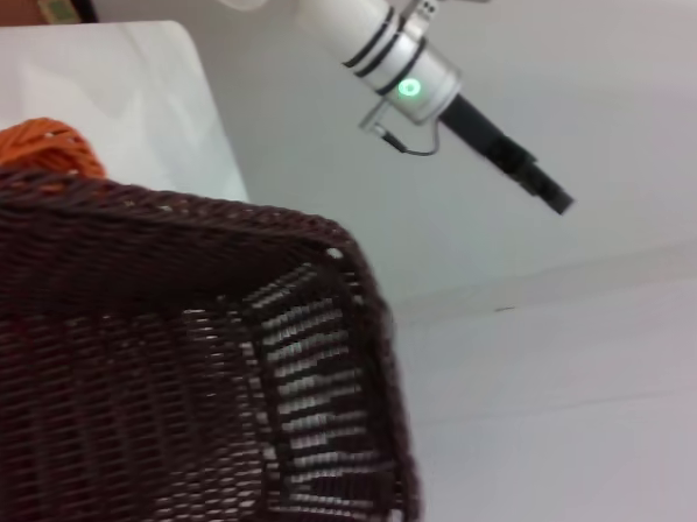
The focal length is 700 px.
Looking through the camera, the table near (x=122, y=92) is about 57.7 centimetres away.
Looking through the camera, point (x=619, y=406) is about 95.7 centimetres away.
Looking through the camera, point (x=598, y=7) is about 97.3 centimetres away.
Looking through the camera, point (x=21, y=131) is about 32.9 centimetres away.
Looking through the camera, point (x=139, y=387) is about 46.4 centimetres away.
